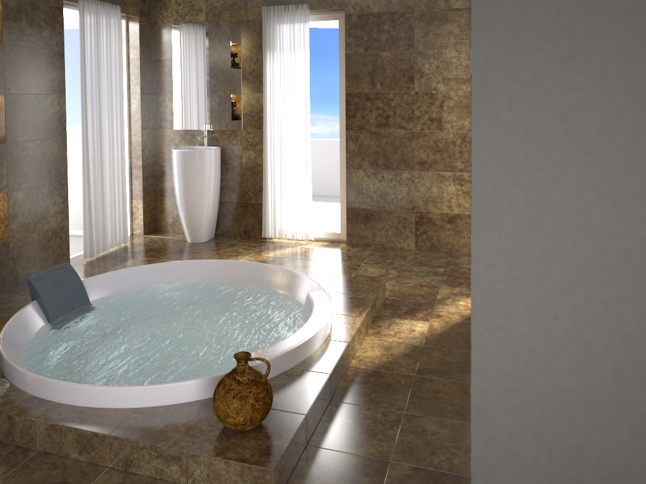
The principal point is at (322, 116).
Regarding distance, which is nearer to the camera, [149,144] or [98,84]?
[98,84]

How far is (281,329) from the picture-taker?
3066mm

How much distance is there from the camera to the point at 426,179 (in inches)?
191

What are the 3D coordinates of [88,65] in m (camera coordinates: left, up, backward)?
(2.02, 0.44, -4.70)

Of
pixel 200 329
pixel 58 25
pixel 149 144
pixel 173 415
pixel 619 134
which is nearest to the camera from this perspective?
pixel 619 134

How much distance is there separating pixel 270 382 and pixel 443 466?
79 centimetres

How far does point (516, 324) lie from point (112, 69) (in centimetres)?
469

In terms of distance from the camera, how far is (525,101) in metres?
0.98

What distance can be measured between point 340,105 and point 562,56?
166 inches

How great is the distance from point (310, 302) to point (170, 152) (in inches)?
116

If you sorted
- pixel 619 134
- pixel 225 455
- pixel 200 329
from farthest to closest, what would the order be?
1. pixel 200 329
2. pixel 225 455
3. pixel 619 134

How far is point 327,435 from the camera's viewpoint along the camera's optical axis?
223 cm

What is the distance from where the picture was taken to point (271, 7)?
518 cm

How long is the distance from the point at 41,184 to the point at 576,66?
14.1ft

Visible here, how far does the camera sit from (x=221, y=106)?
17.7ft

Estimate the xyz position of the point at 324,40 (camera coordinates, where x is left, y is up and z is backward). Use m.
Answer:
(-0.06, 2.84, -20.15)

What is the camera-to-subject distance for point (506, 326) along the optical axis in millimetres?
1004

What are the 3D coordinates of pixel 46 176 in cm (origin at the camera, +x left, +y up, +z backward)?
(219, -47, -432)

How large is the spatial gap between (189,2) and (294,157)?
1904mm

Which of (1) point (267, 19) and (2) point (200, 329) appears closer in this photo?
(2) point (200, 329)

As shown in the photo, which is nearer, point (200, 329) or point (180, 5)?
point (200, 329)

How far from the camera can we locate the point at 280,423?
2109mm

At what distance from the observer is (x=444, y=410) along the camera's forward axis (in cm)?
240
